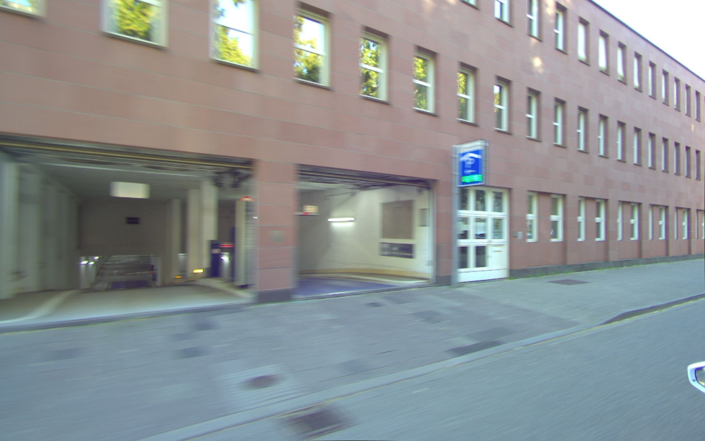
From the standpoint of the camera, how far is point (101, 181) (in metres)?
13.0

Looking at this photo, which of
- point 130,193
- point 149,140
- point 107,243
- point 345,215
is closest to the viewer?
point 149,140

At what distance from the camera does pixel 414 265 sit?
9.73 meters

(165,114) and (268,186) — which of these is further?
(268,186)

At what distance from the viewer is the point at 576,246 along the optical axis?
12845mm

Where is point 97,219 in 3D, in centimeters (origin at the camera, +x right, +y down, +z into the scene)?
(-1598, -25, 2242)

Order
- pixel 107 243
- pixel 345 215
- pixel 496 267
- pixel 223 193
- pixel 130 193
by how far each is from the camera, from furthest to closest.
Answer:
pixel 107 243, pixel 223 193, pixel 345 215, pixel 496 267, pixel 130 193

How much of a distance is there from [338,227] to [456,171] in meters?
5.55

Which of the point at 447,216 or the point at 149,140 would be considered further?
the point at 447,216

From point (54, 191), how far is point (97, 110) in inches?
367

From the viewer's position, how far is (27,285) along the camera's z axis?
30.6ft

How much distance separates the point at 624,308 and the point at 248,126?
297 inches

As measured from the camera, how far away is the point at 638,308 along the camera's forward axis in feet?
22.9

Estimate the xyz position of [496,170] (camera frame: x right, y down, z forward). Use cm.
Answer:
(400, -142, 1018)

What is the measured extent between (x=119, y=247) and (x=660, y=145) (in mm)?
30546

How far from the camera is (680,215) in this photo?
18819 millimetres

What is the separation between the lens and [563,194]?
39.9 feet

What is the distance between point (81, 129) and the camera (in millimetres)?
5079

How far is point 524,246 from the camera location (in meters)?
10.9

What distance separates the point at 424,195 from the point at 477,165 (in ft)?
5.40

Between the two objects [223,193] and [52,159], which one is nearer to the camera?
[52,159]

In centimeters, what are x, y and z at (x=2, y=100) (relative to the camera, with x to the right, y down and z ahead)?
(-453, -152, 464)

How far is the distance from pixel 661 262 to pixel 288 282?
1604cm
